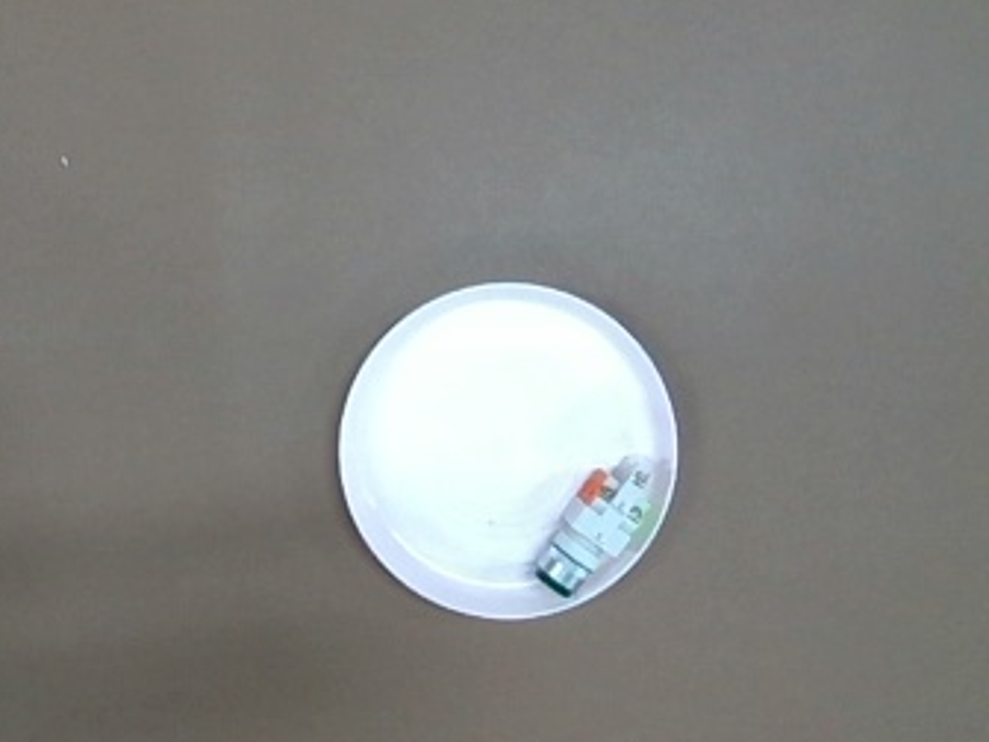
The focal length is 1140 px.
Question: Looking at the picture, what's the actual width of the plate?
Answer: About 0.184 m.

